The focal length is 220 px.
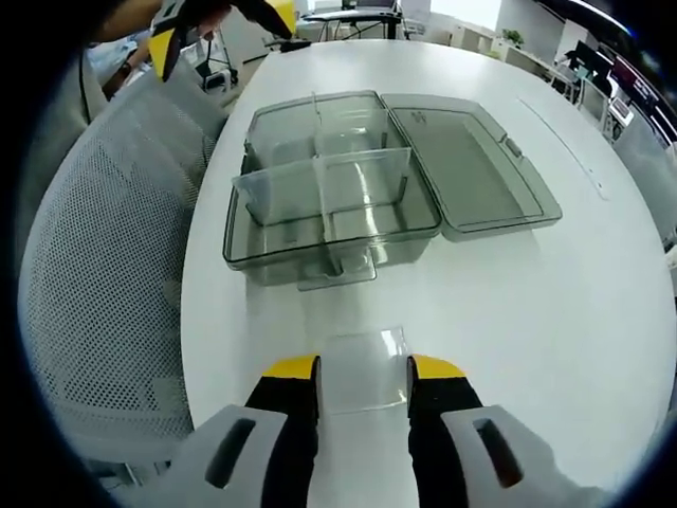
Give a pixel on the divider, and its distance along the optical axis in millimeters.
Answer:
(365, 366), 123 millimeters

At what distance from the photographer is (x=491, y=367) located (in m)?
0.116

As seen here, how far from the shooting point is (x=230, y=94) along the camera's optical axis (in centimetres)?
113.7

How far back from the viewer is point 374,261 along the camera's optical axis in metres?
0.145

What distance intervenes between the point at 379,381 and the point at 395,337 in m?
0.030

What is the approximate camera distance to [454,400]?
0.202ft

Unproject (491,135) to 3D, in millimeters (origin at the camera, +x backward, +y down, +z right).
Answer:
(-173, -125, 140)

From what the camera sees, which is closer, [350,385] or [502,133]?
[350,385]

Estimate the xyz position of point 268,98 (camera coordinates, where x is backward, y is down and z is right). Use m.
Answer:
(-0.268, -0.251, -0.137)

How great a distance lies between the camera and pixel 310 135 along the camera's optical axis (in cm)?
20.6

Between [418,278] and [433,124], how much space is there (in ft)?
0.511

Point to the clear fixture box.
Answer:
(328, 206)

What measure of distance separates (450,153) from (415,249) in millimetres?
119

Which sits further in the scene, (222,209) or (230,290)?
(222,209)

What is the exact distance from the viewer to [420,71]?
1.021 feet

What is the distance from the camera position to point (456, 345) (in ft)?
0.411

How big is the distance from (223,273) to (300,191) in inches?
3.42

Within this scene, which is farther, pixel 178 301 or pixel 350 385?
pixel 178 301

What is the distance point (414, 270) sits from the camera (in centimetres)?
14.7

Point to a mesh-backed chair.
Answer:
[101, 266]
